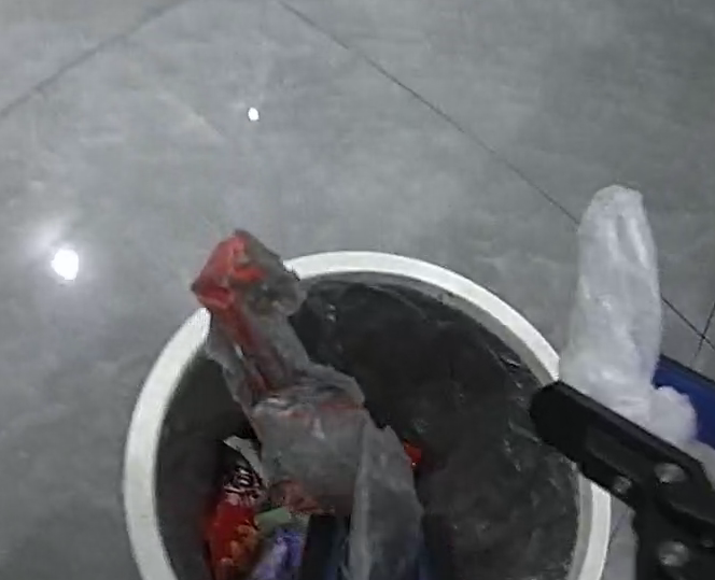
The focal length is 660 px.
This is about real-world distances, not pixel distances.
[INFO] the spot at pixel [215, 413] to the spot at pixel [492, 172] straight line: 20.3 in
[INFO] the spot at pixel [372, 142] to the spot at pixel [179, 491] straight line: 20.2 in
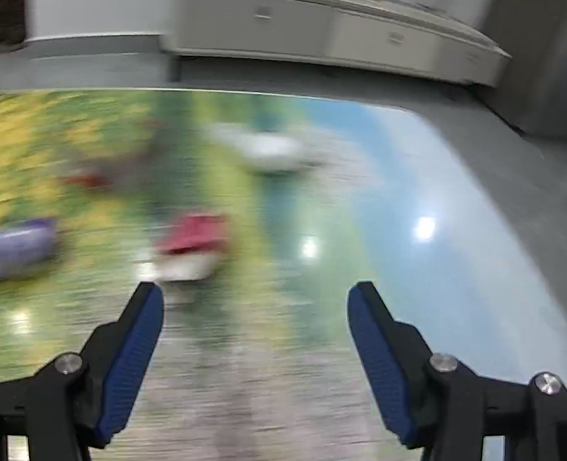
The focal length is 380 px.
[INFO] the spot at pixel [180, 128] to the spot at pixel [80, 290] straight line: 7.4 in
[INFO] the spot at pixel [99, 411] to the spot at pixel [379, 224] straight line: 10.7 in
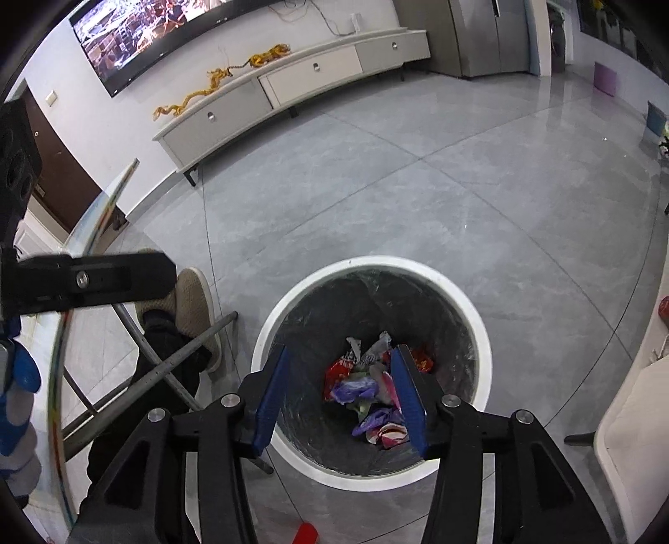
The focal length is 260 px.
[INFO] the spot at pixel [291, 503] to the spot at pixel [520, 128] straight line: 57.5 in
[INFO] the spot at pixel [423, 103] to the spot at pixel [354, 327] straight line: 48.3 in
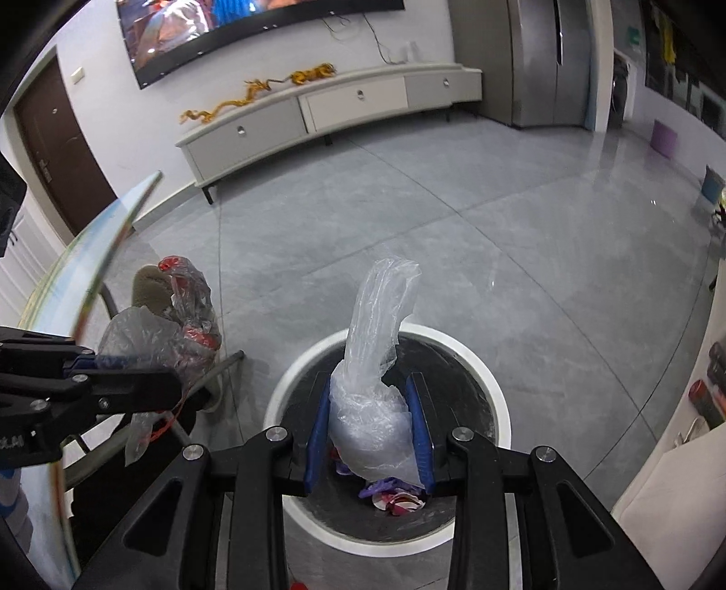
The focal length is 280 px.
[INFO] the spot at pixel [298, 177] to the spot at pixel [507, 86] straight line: 53.6 in
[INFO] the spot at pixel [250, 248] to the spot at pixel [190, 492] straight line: 37.9 in
